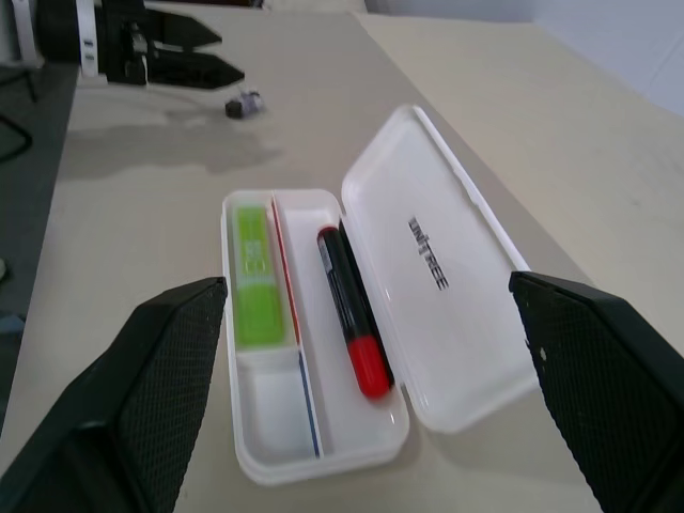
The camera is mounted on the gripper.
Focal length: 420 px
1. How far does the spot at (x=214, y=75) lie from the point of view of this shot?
It's 0.333 m away.
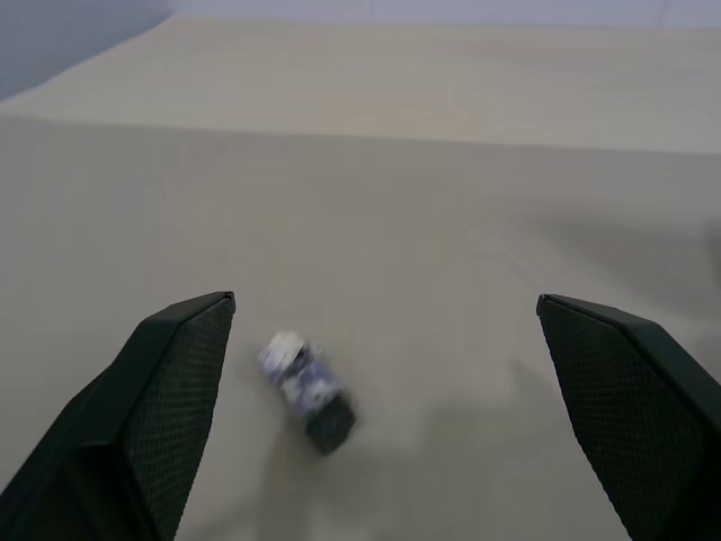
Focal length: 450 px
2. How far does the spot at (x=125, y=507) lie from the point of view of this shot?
It's 0.061 m away.
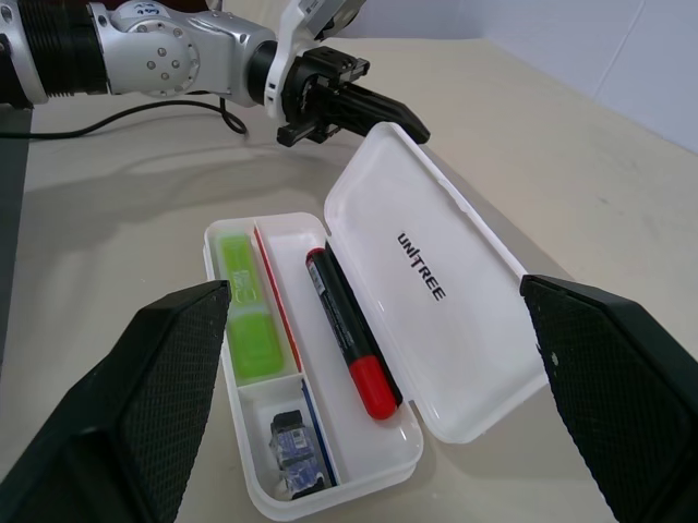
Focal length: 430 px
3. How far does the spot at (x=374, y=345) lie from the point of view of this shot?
It's 0.250 m away.
